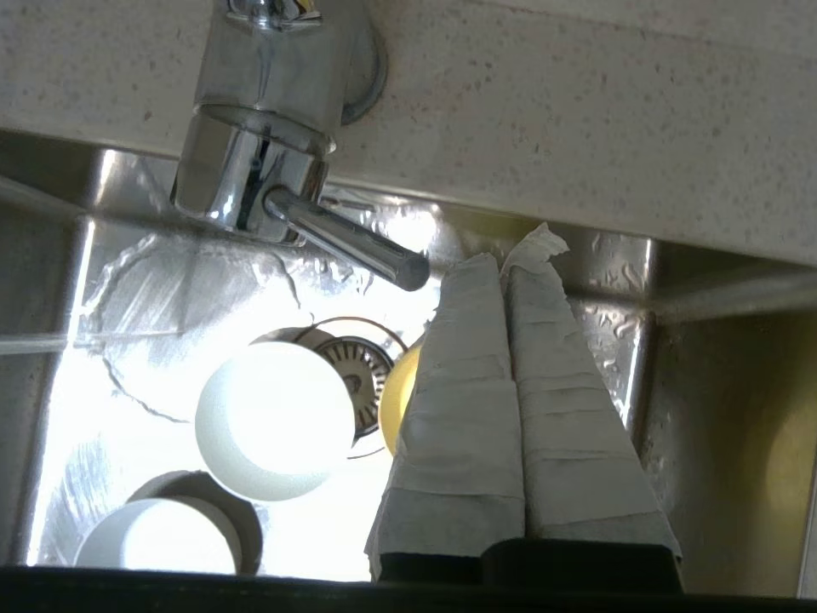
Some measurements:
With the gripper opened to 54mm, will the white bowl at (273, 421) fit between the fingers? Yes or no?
No.
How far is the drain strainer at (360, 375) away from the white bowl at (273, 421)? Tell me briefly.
The Euclidean distance from the drain strainer at (360, 375) to the white bowl at (273, 421) measures 79mm.
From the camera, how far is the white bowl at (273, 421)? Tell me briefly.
From where the picture was taken, the white bowl at (273, 421) is about 444mm away.
